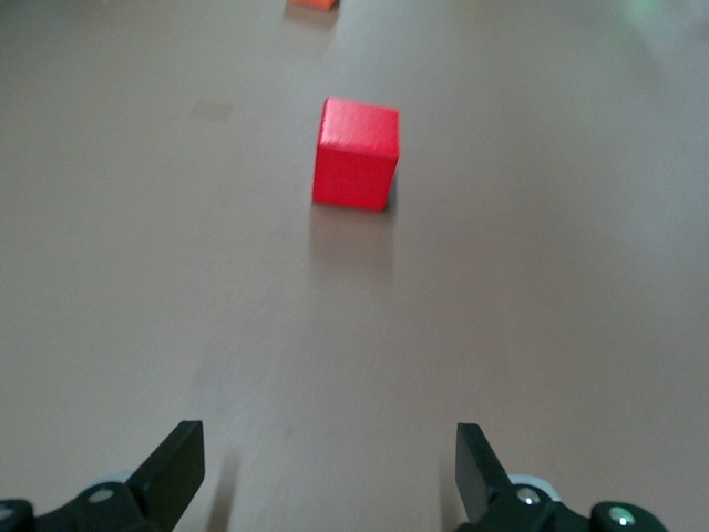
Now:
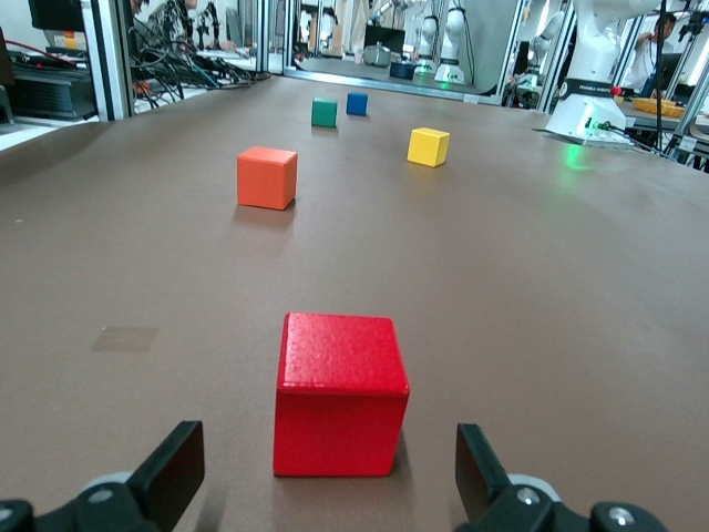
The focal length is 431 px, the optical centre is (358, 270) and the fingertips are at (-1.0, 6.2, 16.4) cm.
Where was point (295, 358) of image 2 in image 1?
[329, 128]
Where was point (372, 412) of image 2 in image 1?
[374, 167]
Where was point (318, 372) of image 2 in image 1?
[342, 138]
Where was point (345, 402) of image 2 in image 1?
[357, 158]
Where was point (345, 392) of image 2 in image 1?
[358, 152]
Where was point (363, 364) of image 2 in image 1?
[372, 136]
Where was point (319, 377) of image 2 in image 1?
[342, 141]
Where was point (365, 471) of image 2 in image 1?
[367, 206]
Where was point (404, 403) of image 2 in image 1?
[395, 164]
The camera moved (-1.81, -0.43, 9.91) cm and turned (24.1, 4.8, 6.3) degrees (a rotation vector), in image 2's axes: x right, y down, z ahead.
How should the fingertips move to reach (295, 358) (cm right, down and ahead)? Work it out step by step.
In image 1: (329, 128)
Lens distortion: small
With the camera's turn undone = (329, 128) rotated by (-24.1, -4.8, -6.3) degrees = (289, 319)
Shift in y = 319 - 358 = -39 px
Pixels from centre = 319 - 270 = 49 px
Depth = (focal length · move down - pixels from centre · move ahead) / shift = (431 · (-0.43) - 49 · 9.91) / (-39) = (-185.33 - 485.59) / (-39) = -670.92 / (-39) = 17.2 cm
Right of the camera = (x - centre x) · depth / focal length = (295 - 358) · 17.2 / 431 = -2.5 cm
Down from the camera = (y - centre y) · depth / focal length = (358 - 270) · 17.2 / 431 = 3.5 cm
Offset = (right, down, depth) - fingertips = (-2.5, 3.5, 17.2) - (-1.0, 6.2, 16.4) = (-1.5, -2.7, 0.8) cm
Between the fingers? no
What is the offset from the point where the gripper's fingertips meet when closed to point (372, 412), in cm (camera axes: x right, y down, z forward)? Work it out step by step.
In image 1: (374, 167)
Lens distortion: small
With the camera's turn undone = (374, 167) rotated by (-24.1, -4.8, -6.3) degrees = (336, 352)
Shift in y = 352 - 412 = -60 px
Pixels from centre = 352 - 270 = 82 px
Depth = (focal length · move down - pixels from centre · move ahead) / shift = (431 · (-0.43) - 82 · 9.91) / (-60) = (-185.33 - 812.62) / (-60) = -997.95 / (-60) = 16.6 cm
Right of the camera = (x - centre x) · depth / focal length = (372 - 358) · 16.6 / 431 = 0.5 cm
Down from the camera = (y - centre y) · depth / focal length = (412 - 270) · 16.6 / 431 = 5.5 cm
Offset = (right, down, depth) - fingertips = (0.5, 5.5, 16.6) - (-1.0, 6.2, 16.4) = (1.5, -0.7, 0.2) cm
Between the fingers? yes
